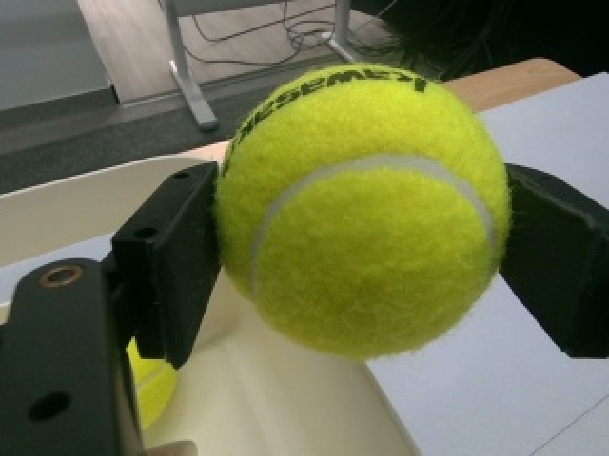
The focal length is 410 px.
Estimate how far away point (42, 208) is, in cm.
18.4
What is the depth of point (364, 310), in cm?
6.8
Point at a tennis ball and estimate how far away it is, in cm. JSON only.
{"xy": [362, 208], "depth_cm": 6.2}
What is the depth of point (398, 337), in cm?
7.4
